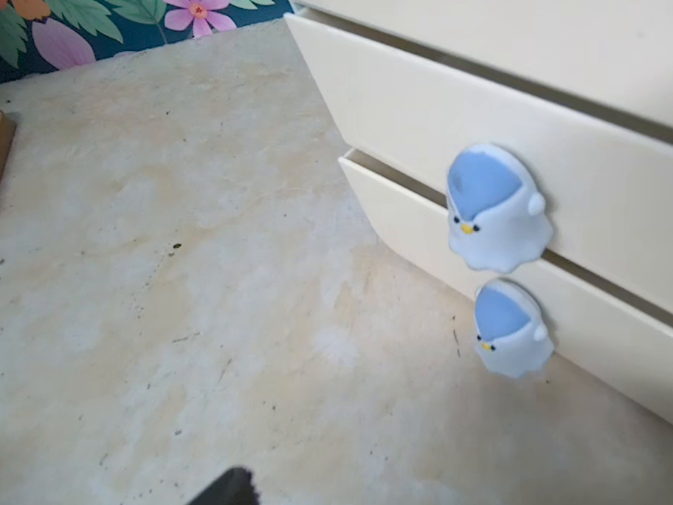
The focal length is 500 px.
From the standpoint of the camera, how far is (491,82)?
0.109 meters

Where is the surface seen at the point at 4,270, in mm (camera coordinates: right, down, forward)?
(-173, 7, 332)

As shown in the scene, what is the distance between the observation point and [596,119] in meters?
0.091

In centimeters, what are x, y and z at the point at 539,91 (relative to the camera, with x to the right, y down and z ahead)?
(4.5, -3.3, 10.1)

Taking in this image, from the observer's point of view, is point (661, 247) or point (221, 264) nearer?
point (661, 247)

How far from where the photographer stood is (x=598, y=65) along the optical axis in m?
0.082

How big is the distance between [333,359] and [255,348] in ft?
0.122

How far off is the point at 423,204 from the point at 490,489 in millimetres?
92

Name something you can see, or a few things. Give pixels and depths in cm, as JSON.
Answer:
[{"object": "white drawer cabinet", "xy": [639, 86], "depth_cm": 7.7}]

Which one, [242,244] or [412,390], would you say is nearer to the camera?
[412,390]

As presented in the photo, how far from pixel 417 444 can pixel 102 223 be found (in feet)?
0.754

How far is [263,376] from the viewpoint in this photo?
224 mm

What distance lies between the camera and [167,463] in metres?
0.218

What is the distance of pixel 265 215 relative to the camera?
283 millimetres

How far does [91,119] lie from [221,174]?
15.4cm

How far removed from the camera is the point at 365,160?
0.632 ft

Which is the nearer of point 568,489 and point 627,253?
point 627,253

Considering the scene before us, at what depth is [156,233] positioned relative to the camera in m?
0.305
